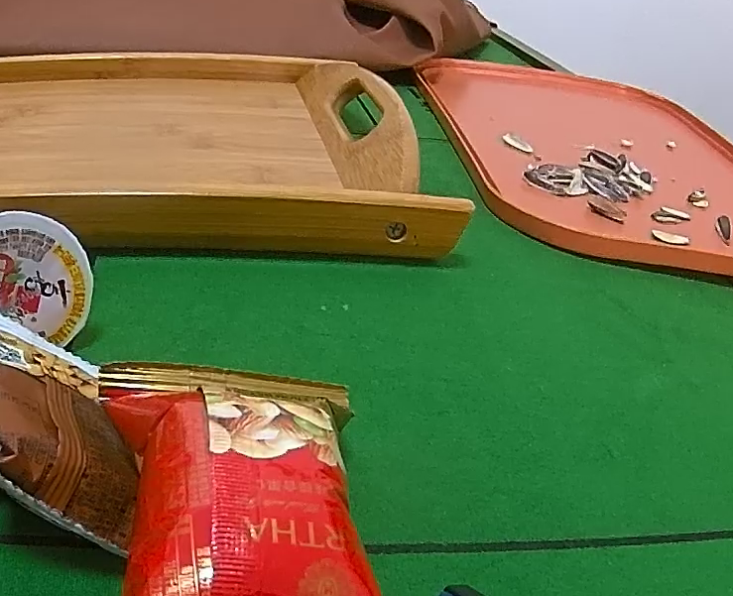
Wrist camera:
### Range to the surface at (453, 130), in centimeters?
Close to 47 cm.

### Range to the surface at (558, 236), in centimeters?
Close to 35 cm.

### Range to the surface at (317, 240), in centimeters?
Close to 30 cm.

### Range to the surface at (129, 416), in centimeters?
Close to 16 cm.

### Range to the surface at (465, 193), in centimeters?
Close to 39 cm.

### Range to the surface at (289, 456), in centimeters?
Close to 15 cm.

